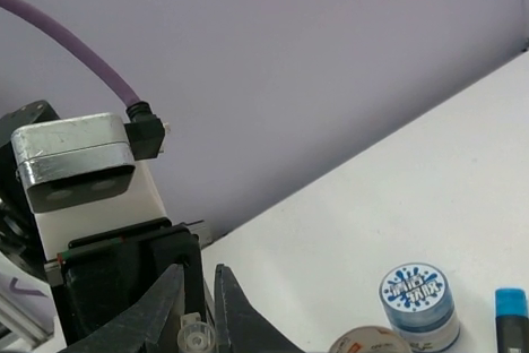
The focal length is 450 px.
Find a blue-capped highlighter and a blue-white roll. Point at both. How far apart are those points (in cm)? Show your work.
Blue-capped highlighter: at (512, 307), depth ≈ 42.2 cm
Blue-white roll: at (416, 296), depth ≈ 41.9 cm
Difference in the image plane ≈ 9.6 cm
Depth difference = 42.2 - 41.9 = 0.3 cm
Total distance = √(difference in the image plane² + depth difference²) = √(9.6² + 0.3²) = 9.6 cm
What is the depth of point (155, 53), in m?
0.626
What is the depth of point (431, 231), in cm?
55.3
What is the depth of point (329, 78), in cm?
71.5
